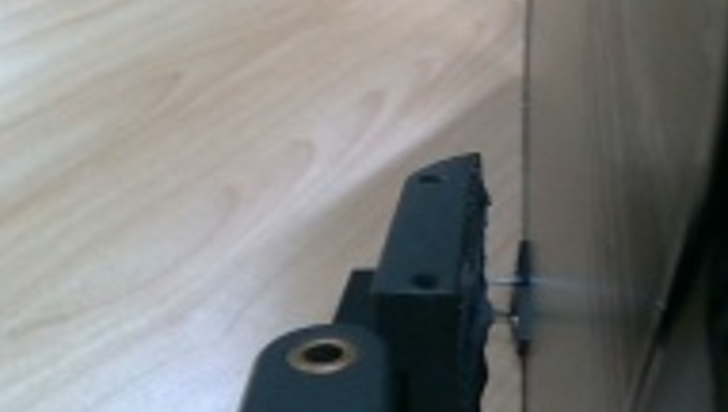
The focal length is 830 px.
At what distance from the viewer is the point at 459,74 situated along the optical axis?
1.380 ft

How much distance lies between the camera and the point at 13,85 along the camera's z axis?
365 millimetres

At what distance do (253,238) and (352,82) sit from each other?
0.102m

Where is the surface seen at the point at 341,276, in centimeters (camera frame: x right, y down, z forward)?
(-0.8, 2.9, 34.1)

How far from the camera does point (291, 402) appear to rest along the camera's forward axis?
0.070 meters

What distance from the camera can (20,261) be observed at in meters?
0.321

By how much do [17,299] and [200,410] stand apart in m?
0.075

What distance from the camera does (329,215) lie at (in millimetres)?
357

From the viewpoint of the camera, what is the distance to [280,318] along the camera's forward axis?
325mm

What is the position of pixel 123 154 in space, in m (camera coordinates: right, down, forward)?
(-0.095, -0.021, 0.356)

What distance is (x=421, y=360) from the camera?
0.081m

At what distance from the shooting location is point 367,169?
0.375m

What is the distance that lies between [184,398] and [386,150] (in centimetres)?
14.3

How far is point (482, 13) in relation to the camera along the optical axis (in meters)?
0.452

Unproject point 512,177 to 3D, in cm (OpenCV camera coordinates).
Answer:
(7.1, -1.4, 38.9)

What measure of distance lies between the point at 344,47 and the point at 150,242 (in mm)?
142
